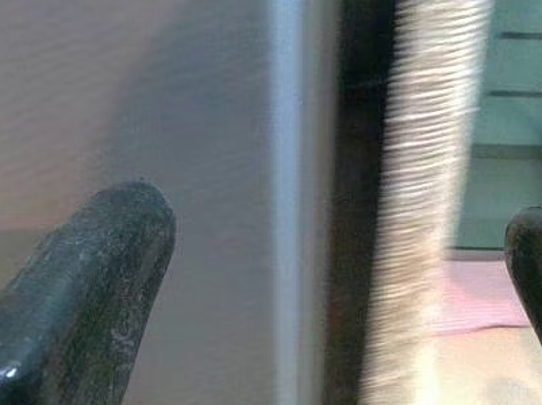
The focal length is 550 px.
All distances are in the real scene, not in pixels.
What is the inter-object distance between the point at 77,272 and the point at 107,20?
0.065 metres

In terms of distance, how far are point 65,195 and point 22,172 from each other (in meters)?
0.011

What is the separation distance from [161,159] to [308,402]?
3.64 inches

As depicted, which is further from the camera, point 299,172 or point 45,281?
point 299,172

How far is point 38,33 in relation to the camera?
115 millimetres

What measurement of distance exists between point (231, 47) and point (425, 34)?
0.041 meters

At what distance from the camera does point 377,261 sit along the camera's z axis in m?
0.143

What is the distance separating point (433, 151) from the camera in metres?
0.127

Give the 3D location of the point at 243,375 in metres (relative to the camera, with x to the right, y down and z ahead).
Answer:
(-0.008, 0.052, 0.169)

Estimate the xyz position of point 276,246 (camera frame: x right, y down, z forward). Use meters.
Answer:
(0.001, 0.011, 0.143)

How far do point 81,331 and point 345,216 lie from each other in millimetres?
83

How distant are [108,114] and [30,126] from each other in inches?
0.73

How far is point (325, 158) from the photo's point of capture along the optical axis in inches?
5.10

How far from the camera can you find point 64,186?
0.443ft

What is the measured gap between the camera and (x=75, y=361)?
0.065 metres

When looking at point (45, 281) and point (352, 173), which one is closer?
point (45, 281)

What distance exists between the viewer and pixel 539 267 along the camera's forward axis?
8.8cm

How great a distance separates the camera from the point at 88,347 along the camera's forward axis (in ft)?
0.222

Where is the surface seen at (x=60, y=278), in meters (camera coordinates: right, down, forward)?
(-0.025, 0.009, 0.067)

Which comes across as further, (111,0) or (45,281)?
(111,0)

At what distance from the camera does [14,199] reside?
137mm
